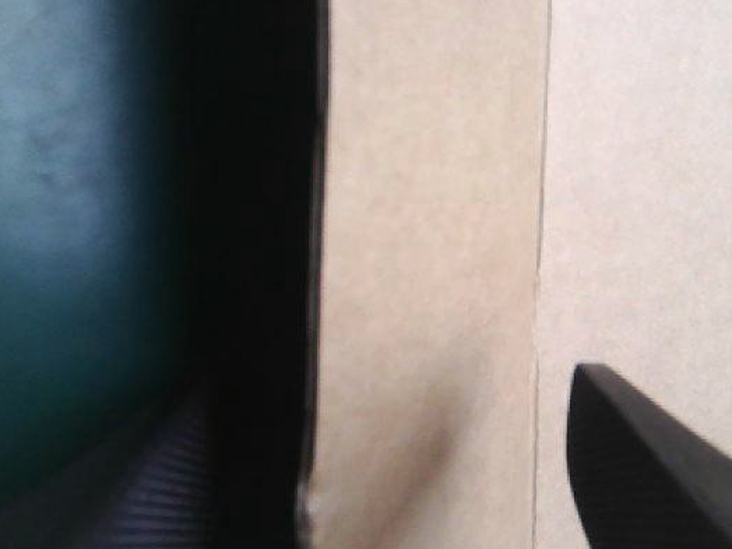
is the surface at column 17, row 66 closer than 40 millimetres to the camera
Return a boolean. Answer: False
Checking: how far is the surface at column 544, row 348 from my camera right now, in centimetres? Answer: Its depth is about 18.5 centimetres.
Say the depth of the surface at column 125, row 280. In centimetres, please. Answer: I'd say 11.0 centimetres.
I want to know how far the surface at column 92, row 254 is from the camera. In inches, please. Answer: The depth is 4.2 inches.
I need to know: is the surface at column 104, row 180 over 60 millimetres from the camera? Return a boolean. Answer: True
